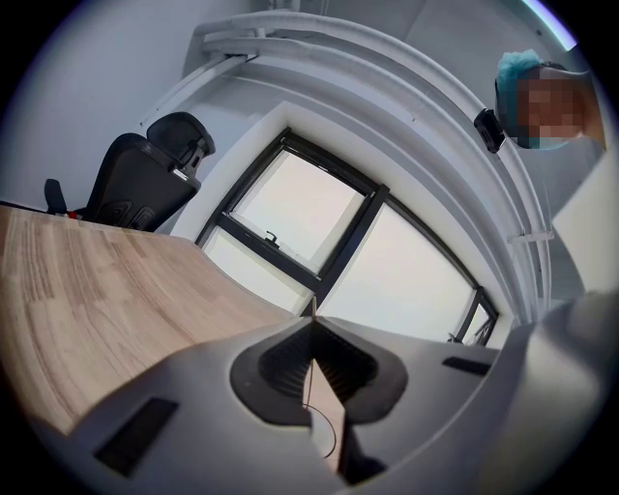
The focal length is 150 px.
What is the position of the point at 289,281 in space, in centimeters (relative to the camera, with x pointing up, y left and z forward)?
(-23.6, 14.3, 96.6)

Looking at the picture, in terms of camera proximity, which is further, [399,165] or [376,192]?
[376,192]

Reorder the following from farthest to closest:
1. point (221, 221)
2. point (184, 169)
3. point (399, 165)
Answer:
point (221, 221)
point (399, 165)
point (184, 169)

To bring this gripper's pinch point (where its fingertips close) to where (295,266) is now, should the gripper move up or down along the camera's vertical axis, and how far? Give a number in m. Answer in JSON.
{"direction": "down", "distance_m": 0.073}

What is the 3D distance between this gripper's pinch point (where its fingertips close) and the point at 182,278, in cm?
43.4

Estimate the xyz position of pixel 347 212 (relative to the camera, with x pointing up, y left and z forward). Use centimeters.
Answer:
(25.6, -27.1, 104.2)

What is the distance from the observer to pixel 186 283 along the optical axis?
1.074ft

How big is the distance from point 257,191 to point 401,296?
4.522ft

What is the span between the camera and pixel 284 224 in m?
1.00

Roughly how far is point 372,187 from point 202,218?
120.2 centimetres

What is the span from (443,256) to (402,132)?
43.91 inches

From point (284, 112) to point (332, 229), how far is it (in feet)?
3.00

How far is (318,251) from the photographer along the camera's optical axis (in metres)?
1.01

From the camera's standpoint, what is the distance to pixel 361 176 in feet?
3.30

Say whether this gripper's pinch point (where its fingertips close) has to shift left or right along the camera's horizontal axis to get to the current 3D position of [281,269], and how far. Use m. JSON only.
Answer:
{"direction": "left", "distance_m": 0.196}

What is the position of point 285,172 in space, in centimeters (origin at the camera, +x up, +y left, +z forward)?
(56.1, 18.8, 102.1)

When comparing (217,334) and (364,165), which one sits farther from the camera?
(364,165)

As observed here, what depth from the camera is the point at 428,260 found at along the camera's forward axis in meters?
1.07

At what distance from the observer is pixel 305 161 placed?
1028mm

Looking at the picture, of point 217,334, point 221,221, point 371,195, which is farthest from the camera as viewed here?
point 371,195

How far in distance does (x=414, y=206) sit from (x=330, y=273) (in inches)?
32.47

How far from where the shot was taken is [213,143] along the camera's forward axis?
466 millimetres

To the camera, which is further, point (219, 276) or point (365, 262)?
point (365, 262)

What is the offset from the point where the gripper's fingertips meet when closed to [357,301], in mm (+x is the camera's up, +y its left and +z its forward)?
(-345, -332, 897)

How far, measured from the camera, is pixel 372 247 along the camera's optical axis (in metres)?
1.04

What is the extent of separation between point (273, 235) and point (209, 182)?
19.95 inches

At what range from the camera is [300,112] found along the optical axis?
764 millimetres
